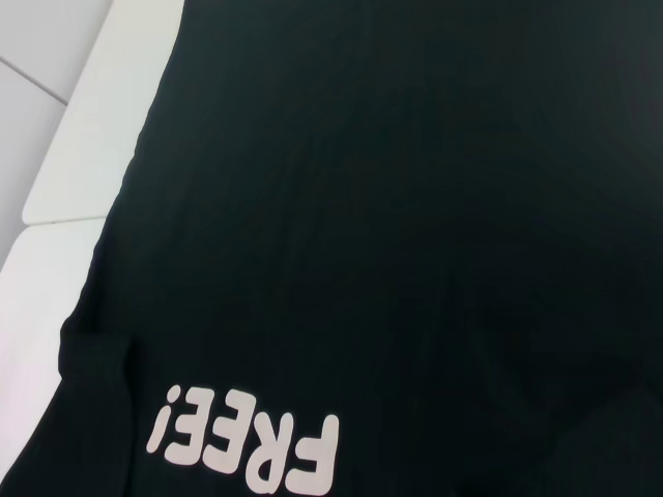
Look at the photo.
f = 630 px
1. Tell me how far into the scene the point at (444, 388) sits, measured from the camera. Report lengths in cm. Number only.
35.3
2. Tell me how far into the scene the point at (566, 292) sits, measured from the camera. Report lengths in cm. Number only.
33.8
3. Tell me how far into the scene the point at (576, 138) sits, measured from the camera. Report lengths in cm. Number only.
37.4
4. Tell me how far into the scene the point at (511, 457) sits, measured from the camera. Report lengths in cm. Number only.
31.7
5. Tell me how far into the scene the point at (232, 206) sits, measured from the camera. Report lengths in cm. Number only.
53.4
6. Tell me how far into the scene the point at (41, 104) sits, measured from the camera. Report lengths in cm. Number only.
81.3
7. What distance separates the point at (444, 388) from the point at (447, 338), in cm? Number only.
3.0
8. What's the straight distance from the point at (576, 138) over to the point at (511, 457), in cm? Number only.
18.7
